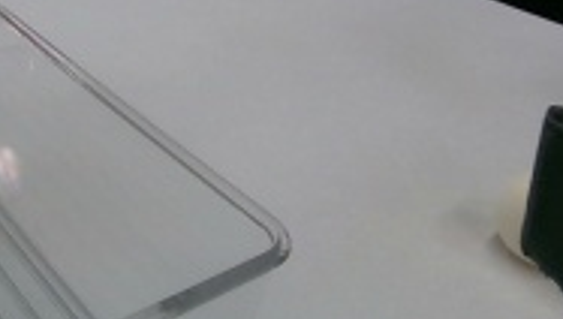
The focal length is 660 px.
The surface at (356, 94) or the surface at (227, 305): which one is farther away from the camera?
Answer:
Of the pair the surface at (356, 94) and the surface at (227, 305), the one farther out is the surface at (356, 94).
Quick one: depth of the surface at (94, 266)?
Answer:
The depth of the surface at (94, 266) is 20.4cm.
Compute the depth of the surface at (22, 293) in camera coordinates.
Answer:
Relative to the camera, the surface at (22, 293) sits at a depth of 20.2cm.
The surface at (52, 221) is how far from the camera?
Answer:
The camera is separated from the surface at (52, 221) by 21.7cm.
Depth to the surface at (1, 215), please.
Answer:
The camera is separated from the surface at (1, 215) by 22.8cm.
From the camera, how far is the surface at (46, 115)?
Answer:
The camera sees the surface at (46, 115) at a depth of 19.9cm.
